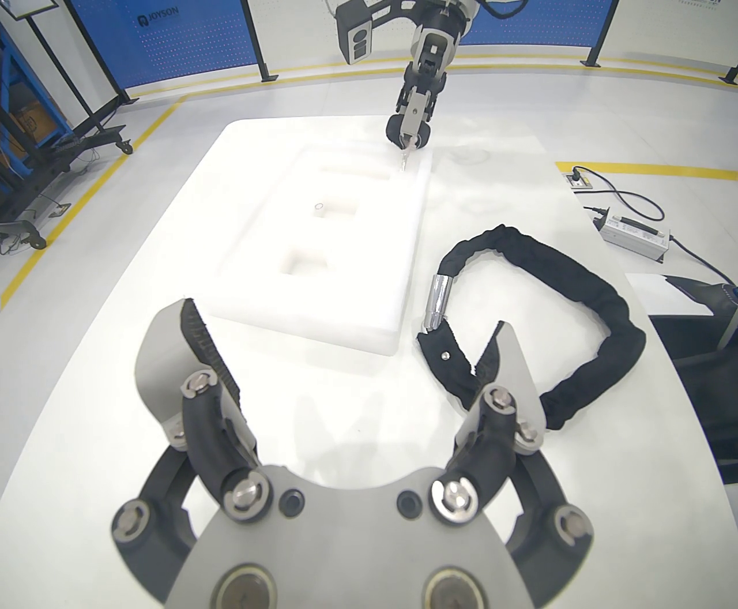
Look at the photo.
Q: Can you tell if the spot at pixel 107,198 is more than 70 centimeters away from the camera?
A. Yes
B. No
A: A. Yes
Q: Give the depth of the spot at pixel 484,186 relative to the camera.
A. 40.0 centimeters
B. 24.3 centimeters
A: A. 40.0 centimeters
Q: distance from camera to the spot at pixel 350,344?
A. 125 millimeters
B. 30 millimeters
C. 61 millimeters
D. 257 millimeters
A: D. 257 millimeters
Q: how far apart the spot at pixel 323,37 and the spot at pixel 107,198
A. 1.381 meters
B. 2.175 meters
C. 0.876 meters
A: B. 2.175 meters
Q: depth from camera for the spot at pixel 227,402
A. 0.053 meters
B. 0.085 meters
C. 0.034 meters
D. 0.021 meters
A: B. 0.085 meters
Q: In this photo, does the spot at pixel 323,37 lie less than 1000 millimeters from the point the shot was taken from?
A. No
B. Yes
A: A. No
